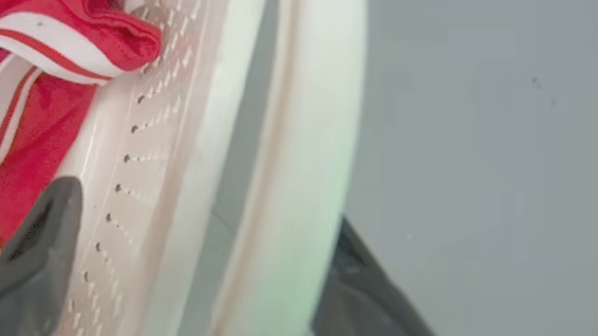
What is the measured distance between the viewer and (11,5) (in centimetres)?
19.0

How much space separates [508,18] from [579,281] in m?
0.14

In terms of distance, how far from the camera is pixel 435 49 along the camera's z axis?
289mm

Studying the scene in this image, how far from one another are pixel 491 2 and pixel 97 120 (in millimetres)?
214

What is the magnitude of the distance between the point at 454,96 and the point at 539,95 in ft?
0.15

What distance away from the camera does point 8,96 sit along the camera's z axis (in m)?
0.18

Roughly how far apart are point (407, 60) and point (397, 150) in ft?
0.15

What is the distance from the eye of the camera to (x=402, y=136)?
0.28 m

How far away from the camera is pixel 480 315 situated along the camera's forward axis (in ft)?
0.93

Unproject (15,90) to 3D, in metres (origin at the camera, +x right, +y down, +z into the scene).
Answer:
(-0.110, -0.031, 0.186)

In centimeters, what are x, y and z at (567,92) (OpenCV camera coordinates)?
(13.7, -4.0, 30.8)

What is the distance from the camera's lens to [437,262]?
28.0cm

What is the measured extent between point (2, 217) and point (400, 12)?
217mm

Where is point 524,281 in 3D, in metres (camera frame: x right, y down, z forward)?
(0.110, 0.057, 0.293)

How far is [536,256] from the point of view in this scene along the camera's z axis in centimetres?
29.6

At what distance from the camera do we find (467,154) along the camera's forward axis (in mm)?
290

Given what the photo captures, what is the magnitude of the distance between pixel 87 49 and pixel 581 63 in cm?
25.8

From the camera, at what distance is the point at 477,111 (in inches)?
11.53
